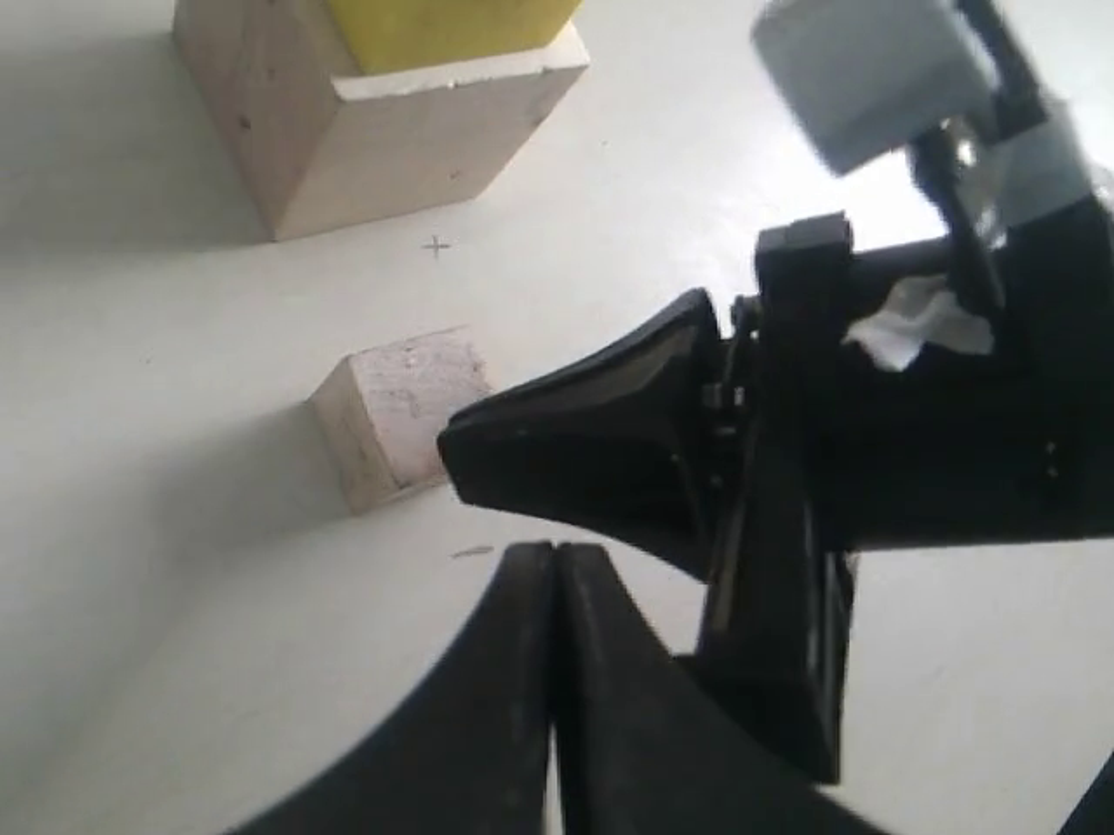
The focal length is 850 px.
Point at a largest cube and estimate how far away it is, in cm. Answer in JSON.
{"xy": [338, 146], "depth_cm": 22.5}
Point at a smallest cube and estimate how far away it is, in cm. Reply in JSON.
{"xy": [385, 407], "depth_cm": 22.7}
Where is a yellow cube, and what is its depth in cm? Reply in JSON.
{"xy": [392, 35], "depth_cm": 19.8}
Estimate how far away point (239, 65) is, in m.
0.242
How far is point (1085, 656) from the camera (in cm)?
39.5
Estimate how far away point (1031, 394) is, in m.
0.147
